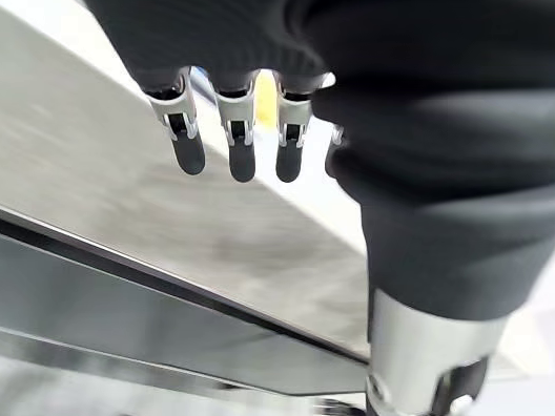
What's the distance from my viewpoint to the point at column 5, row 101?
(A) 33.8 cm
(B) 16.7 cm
B
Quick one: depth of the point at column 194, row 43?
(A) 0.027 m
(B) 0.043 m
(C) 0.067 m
C
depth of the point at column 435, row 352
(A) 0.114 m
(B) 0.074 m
B
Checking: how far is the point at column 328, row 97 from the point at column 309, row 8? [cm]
1.6 cm
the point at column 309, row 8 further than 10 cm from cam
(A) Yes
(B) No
B
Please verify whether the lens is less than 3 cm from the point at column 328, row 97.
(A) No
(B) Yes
A
